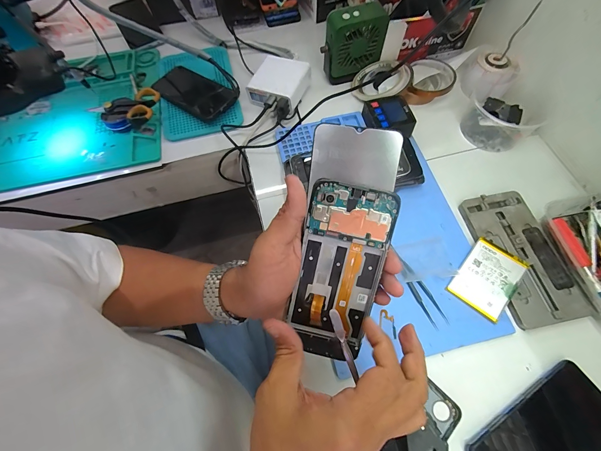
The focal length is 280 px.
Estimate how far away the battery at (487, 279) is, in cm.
35.6
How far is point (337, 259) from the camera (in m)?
0.243
